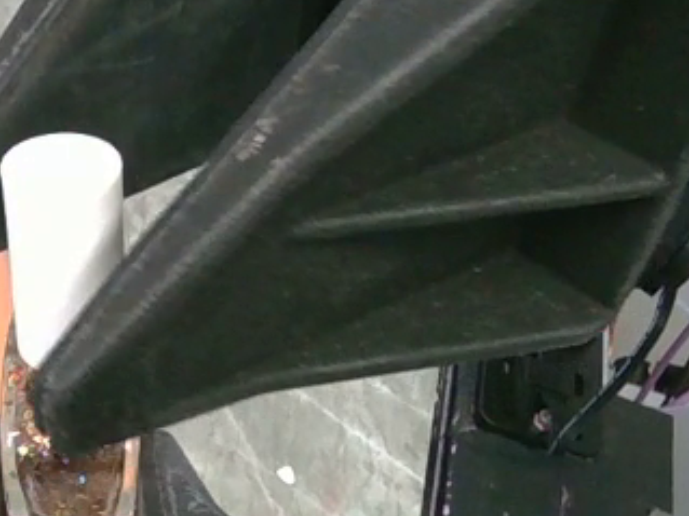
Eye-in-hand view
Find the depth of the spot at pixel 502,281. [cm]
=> 13.6 cm
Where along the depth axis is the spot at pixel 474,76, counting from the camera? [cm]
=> 10.9 cm
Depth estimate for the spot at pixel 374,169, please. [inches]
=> 4.2 in
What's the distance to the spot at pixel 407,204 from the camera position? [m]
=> 0.111 m
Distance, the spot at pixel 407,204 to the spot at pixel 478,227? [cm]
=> 2.2 cm
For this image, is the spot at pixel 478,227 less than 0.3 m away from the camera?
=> yes
